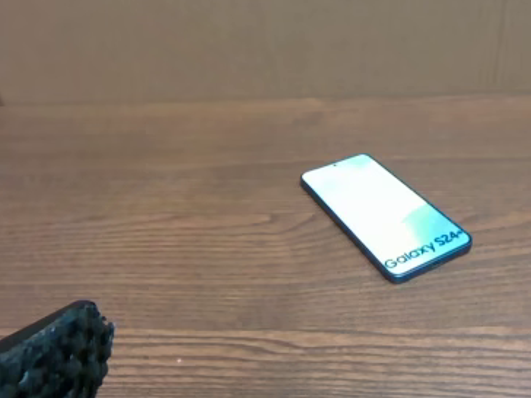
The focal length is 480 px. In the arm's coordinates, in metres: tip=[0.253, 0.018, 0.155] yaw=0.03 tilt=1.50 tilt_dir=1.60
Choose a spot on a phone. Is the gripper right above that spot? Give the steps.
Phone: pixel (404, 233)
Spot straight below the gripper: below the image
Error right in the image ~ 0.048 m
Error up in the image ~ 0.222 m
Image right, in the arm's axes = (cos(yaw), sin(yaw)) = (cos(0.03), sin(0.03)) = (1.000, 0.030)
Image up, in the arm's axes = (-sin(yaw), cos(yaw)) = (-0.030, 1.000)
Move = error right * image right + error up * image up = 0.048 * (1.000, 0.030) + 0.222 * (-0.030, 1.000) = (0.041, 0.223) m
New position = tip + move = (0.253, 0.018) + (0.041, 0.223) = (0.294, 0.241) m
Length of the move = sqrt(0.041**2 + 0.223**2) = 0.227 m
Lined up (within 0.02 m)? 0.227 >= 0.02, so no
